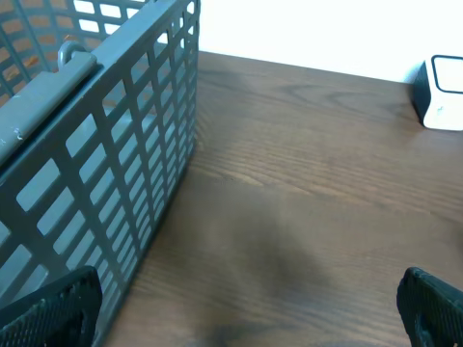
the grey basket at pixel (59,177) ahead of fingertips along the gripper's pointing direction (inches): 2.7
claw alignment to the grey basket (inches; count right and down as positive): [-3.7, -0.1]
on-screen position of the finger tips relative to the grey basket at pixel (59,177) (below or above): below
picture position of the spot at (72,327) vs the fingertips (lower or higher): lower
